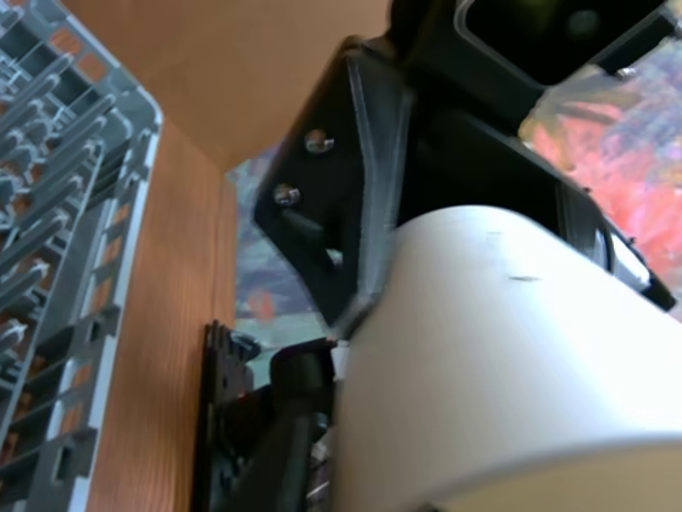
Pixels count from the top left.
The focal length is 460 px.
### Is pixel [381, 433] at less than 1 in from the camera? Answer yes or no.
no

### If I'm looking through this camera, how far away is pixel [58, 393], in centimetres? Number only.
30.0

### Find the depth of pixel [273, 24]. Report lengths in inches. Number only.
30.1

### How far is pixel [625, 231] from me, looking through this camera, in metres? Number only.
1.194

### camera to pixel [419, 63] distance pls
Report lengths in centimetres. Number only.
15.5

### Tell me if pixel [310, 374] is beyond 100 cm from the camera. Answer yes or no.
no

